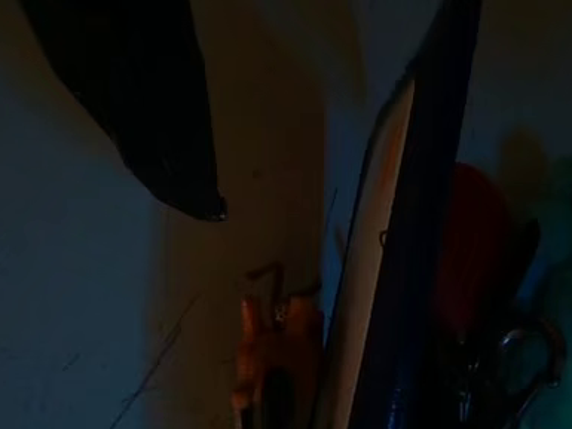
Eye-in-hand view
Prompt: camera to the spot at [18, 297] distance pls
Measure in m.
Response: Depth: 0.135 meters.

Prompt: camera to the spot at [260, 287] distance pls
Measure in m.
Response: Depth: 0.153 meters.

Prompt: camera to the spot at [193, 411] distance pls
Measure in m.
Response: Depth: 0.139 meters.

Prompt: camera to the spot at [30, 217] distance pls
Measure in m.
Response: Depth: 0.141 meters.

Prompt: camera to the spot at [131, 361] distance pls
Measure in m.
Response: Depth: 0.138 meters.

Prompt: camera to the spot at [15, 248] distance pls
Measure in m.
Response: Depth: 0.138 meters.

